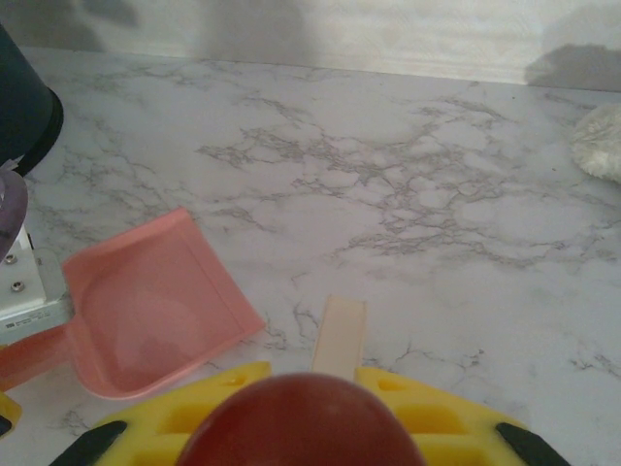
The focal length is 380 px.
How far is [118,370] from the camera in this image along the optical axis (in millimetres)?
285

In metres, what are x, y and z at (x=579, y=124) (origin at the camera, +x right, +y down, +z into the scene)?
(0.255, -0.106, 0.358)

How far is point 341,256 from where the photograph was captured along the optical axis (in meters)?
0.336

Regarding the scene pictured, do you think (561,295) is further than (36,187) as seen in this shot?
No

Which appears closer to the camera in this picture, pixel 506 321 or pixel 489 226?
pixel 506 321

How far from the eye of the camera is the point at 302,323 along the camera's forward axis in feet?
0.995

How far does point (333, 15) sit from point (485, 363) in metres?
0.394

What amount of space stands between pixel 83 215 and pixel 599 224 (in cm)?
48.7

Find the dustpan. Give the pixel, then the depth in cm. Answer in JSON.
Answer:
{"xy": [146, 311], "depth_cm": 31.1}

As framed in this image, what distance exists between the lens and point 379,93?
1.510 feet

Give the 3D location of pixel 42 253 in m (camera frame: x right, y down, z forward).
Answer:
(-0.152, 0.010, 0.214)

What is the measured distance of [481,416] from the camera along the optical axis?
6.6 cm

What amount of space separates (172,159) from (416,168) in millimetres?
258

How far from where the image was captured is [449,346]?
290 millimetres

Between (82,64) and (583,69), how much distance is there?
62.9 cm

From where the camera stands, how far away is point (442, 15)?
413mm

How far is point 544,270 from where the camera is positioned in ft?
1.061

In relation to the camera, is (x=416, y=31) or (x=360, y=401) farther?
(x=416, y=31)
